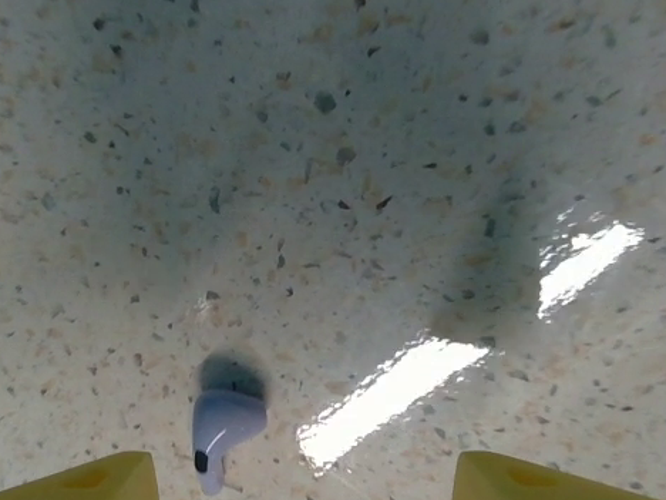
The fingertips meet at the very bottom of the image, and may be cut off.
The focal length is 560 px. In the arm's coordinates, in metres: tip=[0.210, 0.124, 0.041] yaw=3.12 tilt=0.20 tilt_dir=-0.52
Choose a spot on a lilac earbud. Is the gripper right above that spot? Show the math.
Lilac earbud: at (229, 418)
Where the gripper would land: (330, 378)
Offset right in the image ≈ -0.021 m
Offset up in the image ≈ -0.006 m
Image right, in the arm's axes = (cos(yaw), sin(yaw)) = (cos(3.12), sin(3.12)) = (-1.000, 0.022)
Image up, in the arm's axes = (-sin(yaw), cos(yaw)) = (-0.022, -1.000)
Move = offset right * image right + offset up * image up = -0.021 * (-1.000, 0.022) + (-0.006) * (-0.022, -1.000) = (0.021, 0.006) m
New position = tip + move = (0.210, 0.124) + (0.021, 0.006) = (0.231, 0.130) m
Distance to move = sqrt(0.021^2 + 0.006^2) = 0.022 m
Lined up (within 0.02 m)? 0.022 >= 0.02, so no
